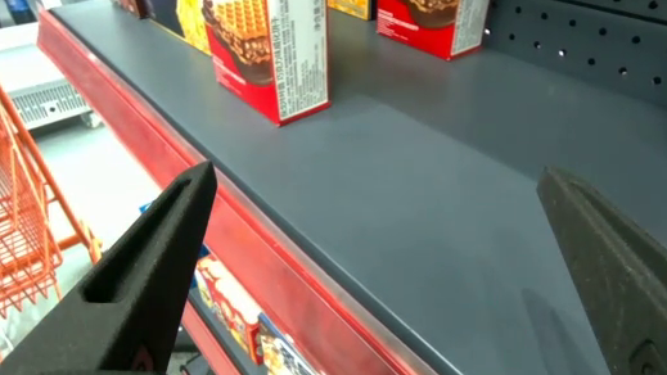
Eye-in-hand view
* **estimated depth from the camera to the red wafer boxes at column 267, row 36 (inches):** 10.2
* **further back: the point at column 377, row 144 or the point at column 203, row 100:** point at column 203, row 100
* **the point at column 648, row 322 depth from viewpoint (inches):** 3.0
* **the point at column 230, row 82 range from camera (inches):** 12.9
